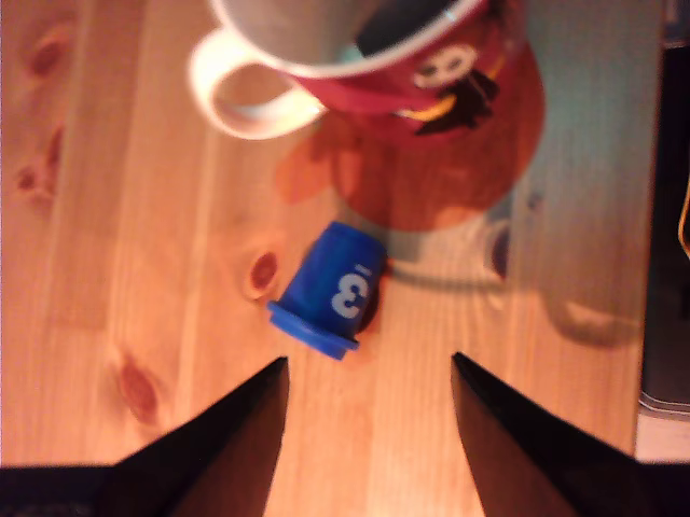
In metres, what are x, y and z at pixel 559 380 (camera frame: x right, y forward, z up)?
(0.071, 0.165, -0.040)

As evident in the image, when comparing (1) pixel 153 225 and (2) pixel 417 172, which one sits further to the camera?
(1) pixel 153 225

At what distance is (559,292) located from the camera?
166mm

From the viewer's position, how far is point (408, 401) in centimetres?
18.3

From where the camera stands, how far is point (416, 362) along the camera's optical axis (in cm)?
18.2

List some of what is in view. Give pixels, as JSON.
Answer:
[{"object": "mug", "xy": [367, 53]}]

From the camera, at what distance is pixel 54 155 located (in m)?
0.260

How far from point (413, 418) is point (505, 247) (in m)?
0.072

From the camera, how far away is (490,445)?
9.7cm

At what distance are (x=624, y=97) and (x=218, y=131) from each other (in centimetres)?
16.3

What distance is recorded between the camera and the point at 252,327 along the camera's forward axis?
209mm

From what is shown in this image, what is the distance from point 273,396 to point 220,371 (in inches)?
4.42

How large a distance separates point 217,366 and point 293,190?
84 millimetres

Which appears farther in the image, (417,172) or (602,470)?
(417,172)

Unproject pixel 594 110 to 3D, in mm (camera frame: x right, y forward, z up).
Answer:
(84, 167, 52)

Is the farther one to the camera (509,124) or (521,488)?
(509,124)

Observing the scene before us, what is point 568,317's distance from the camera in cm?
16.5

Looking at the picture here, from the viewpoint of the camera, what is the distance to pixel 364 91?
12.2cm
